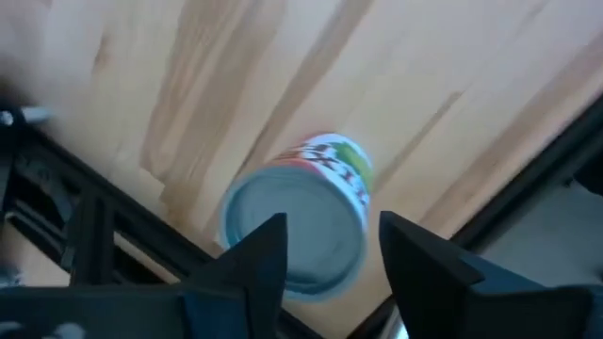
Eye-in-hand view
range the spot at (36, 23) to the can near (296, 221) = 0.26 m
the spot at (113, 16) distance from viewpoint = 0.21 m
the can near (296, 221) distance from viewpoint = 0.13 m
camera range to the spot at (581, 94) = 0.16 m
